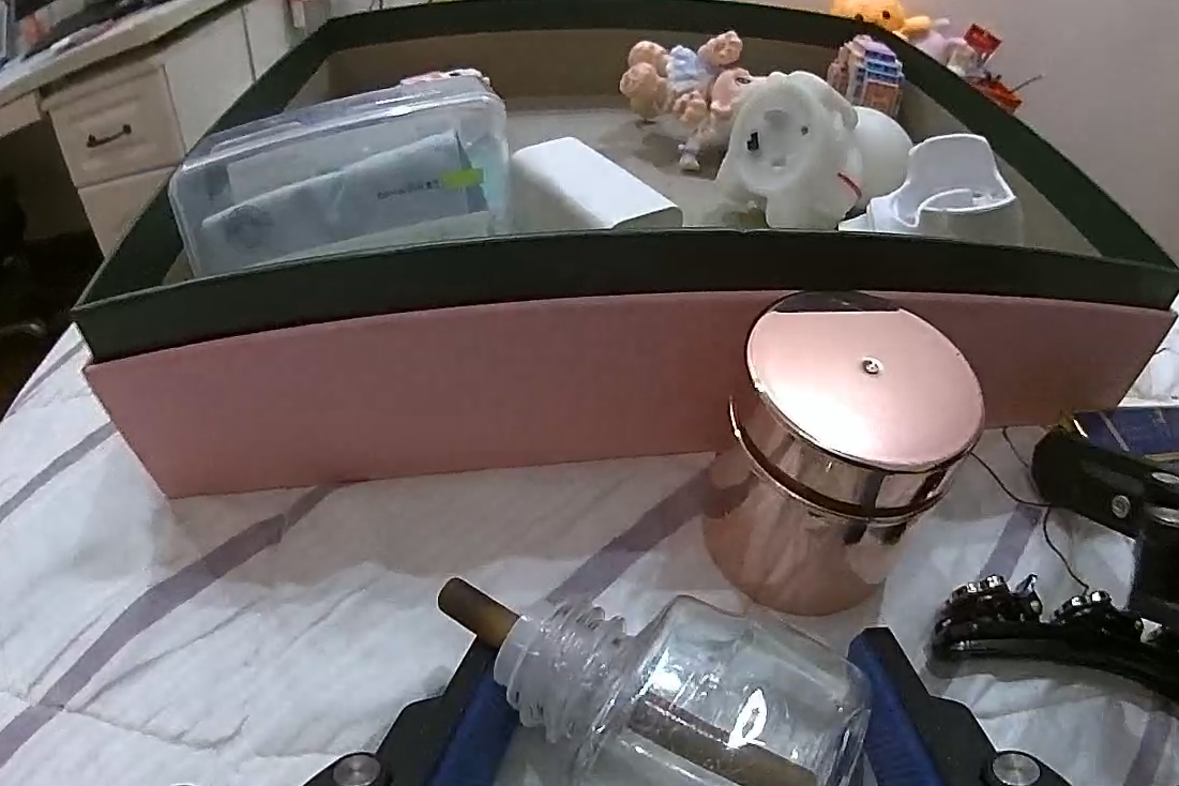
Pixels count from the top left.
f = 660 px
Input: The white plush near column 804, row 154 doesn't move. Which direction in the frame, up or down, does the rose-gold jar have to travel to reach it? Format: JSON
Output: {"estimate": "up"}
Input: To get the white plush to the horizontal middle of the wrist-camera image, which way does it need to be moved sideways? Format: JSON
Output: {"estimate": "left"}
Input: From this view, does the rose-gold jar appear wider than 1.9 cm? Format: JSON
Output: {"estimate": true}
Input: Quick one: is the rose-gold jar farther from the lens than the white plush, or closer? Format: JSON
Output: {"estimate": "closer"}
